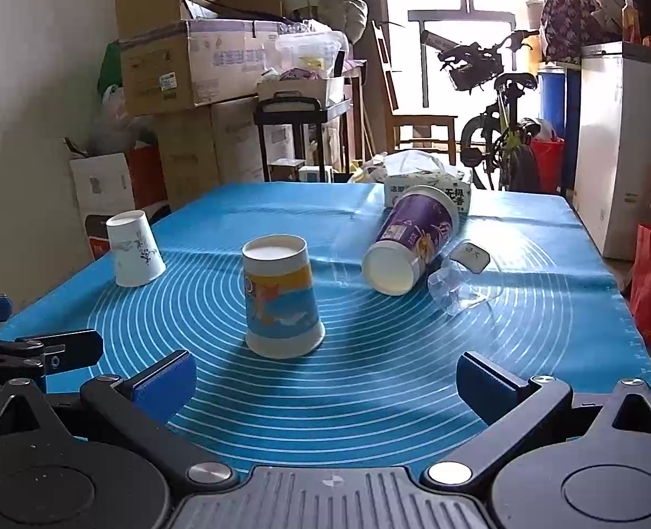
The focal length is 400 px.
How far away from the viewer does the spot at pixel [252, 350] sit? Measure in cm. 33.8 centimeters.
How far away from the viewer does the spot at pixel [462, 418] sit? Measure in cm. 25.2 centimeters.
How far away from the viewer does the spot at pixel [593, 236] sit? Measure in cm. 144.3 centimeters.
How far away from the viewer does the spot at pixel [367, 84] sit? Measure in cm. 199.3 centimeters.
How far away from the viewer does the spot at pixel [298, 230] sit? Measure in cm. 57.6 centimeters.
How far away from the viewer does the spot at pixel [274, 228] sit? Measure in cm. 58.8 centimeters.
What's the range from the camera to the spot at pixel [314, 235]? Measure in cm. 55.5 centimeters.
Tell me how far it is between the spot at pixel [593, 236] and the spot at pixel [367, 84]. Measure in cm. 133.9 centimeters.
